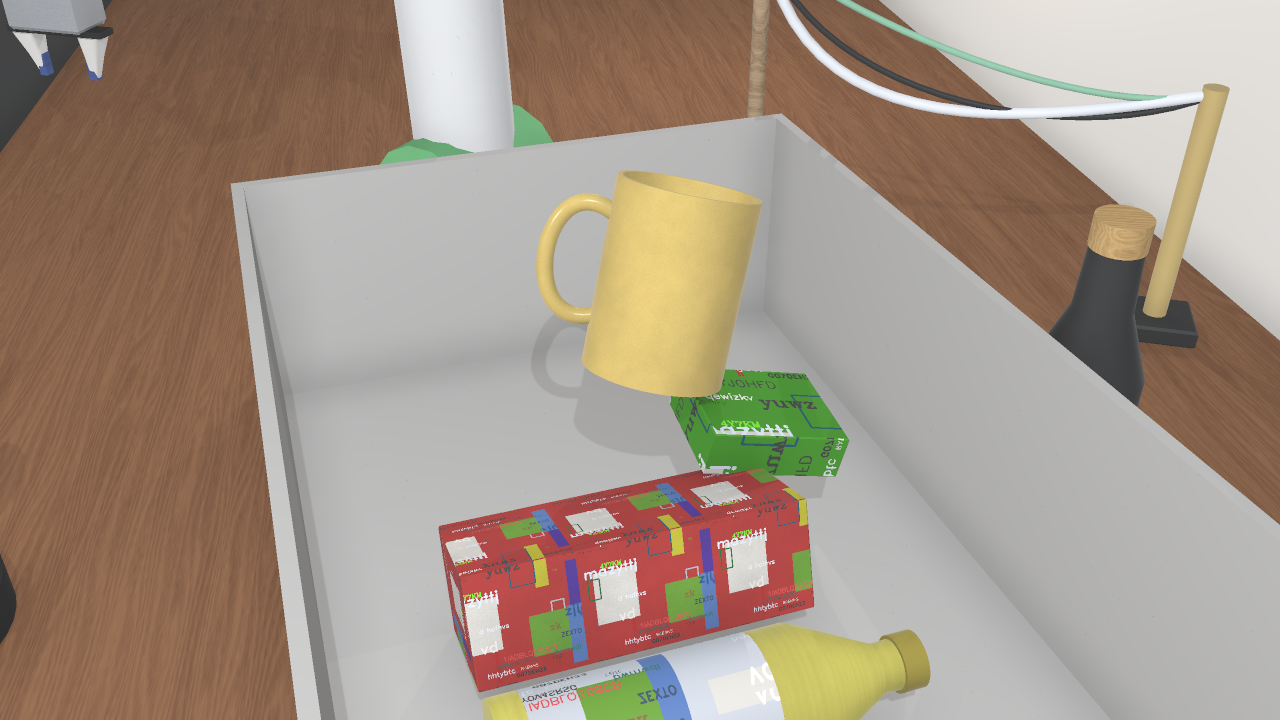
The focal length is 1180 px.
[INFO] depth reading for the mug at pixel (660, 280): 64 cm
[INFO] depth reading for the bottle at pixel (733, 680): 55 cm
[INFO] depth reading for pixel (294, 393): 87 cm
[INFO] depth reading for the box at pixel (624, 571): 61 cm
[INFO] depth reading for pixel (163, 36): 159 cm
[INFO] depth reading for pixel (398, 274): 85 cm
